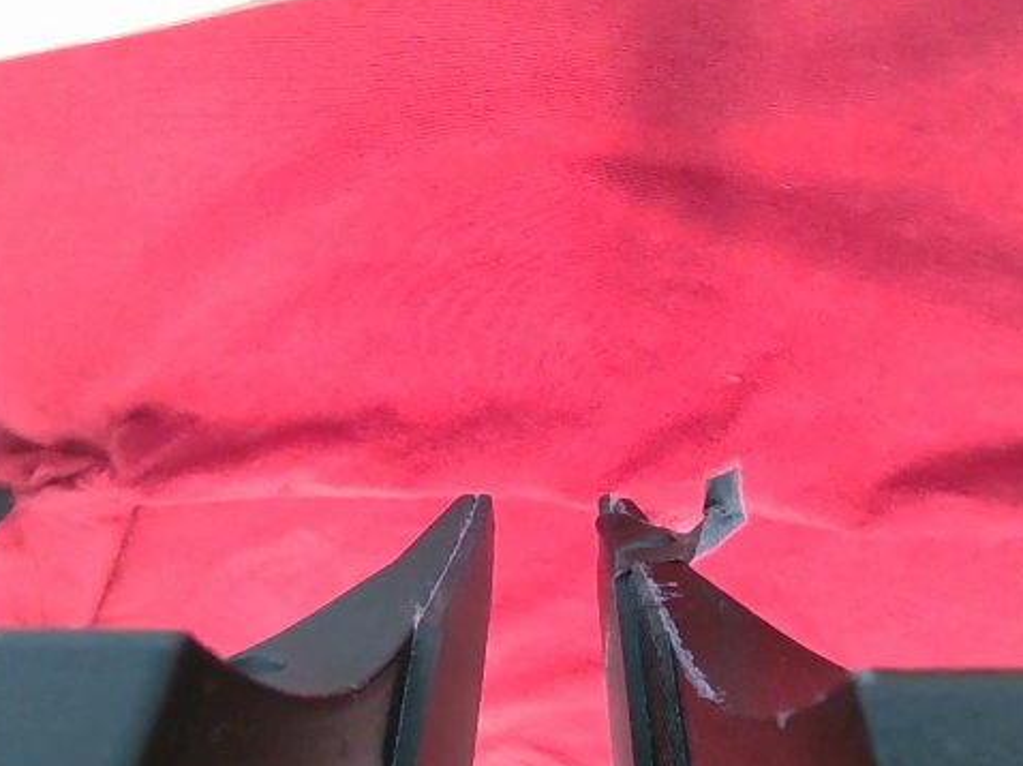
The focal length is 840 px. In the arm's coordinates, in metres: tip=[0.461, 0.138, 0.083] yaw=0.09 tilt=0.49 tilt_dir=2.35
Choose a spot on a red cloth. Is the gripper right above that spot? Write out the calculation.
Red cloth: at (850, 202)
Spot straight below the gripper: (632, 362)
Gap right in the image ≈ 0.043 m
Gap up in the image ≈ 0.043 m
Image right, in the arm's axes = (cos(yaw), sin(yaw)) = (cos(0.09), sin(0.09)) = (0.996, 0.090)
Image up, in the arm's axes = (-sin(yaw), cos(yaw)) = (-0.090, 0.996)
Move = gap right · image right + gap up · image up = 0.043 · (0.996, 0.090) + 0.043 · (-0.090, 0.996) = (0.039, 0.047) m
Goal = tip + move = (0.461, 0.138) + (0.039, 0.047) = (0.500, 0.185) m
Length of the move = √(0.039² + 0.047²) = 0.061 m
Lined up (within 0.02 m)? 0.061 ≥ 0.02, so no
